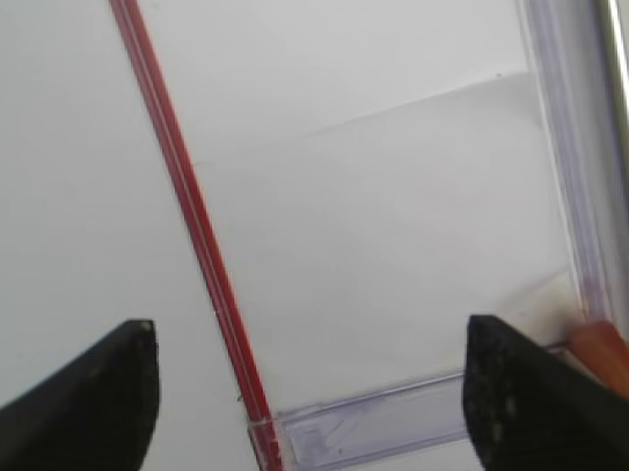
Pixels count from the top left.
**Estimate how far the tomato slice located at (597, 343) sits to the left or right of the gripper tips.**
Right by 11.4 cm.

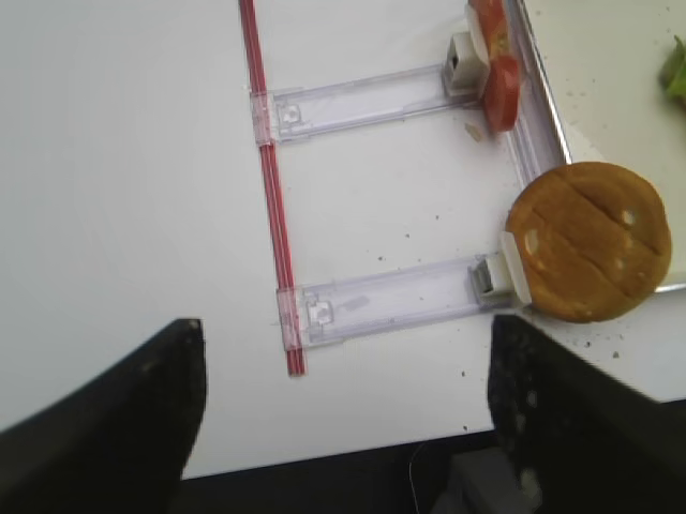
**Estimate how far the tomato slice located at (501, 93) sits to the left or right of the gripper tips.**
Right by 9.1 cm.

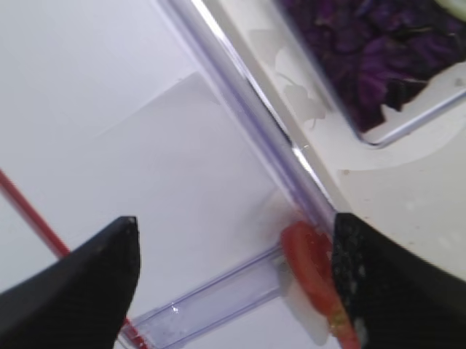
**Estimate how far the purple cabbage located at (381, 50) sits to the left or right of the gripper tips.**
Right by 7.7 cm.

